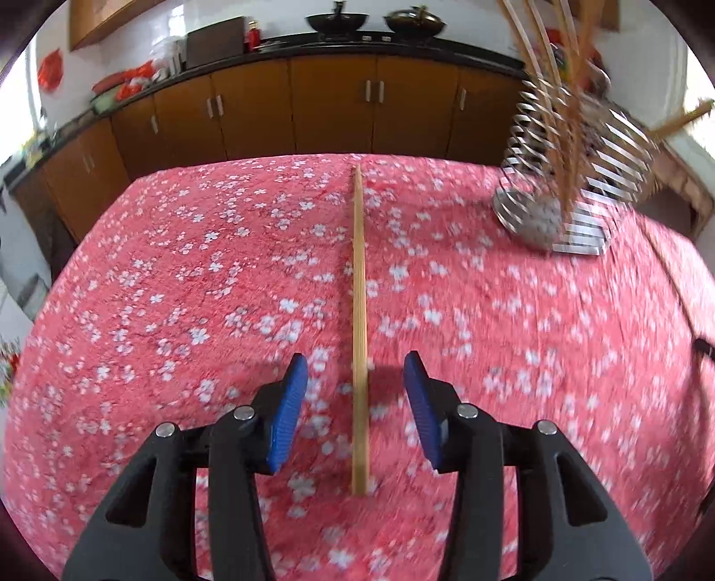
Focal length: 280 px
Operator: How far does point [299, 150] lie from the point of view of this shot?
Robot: ~117.4 cm
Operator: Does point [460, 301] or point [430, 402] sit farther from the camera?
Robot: point [460, 301]
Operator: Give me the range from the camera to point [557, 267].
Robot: ~17.1 cm
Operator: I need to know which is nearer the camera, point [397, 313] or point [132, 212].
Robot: point [397, 313]
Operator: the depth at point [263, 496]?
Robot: ~8.4 cm
